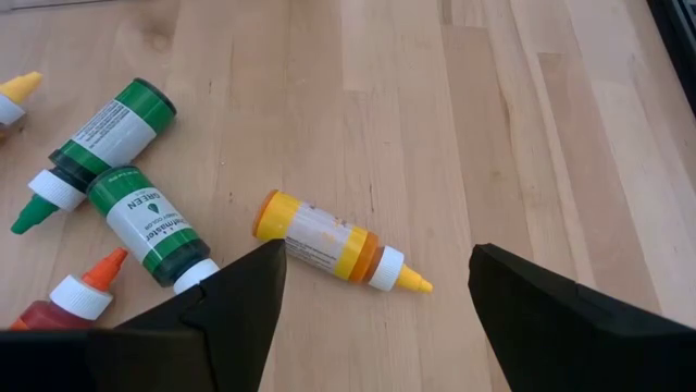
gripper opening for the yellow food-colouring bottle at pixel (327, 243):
1.3 in
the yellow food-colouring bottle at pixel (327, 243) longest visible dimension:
4.7 in
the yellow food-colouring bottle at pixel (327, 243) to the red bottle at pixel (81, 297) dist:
5.5 in
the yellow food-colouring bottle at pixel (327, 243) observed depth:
8.5 in
